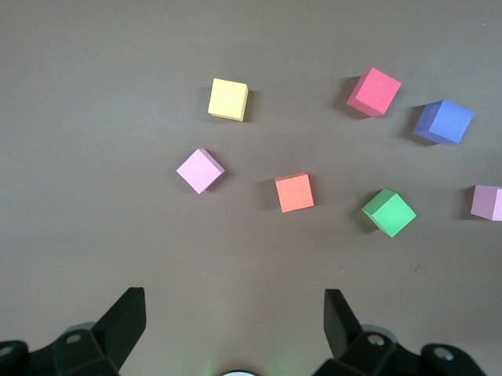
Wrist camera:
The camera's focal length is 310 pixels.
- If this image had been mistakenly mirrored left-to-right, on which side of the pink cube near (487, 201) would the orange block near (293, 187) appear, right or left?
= right
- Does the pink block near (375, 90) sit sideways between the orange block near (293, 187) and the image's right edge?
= yes
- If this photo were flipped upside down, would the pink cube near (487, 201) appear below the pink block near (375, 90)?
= no
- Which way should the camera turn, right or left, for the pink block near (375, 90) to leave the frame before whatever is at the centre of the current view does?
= left
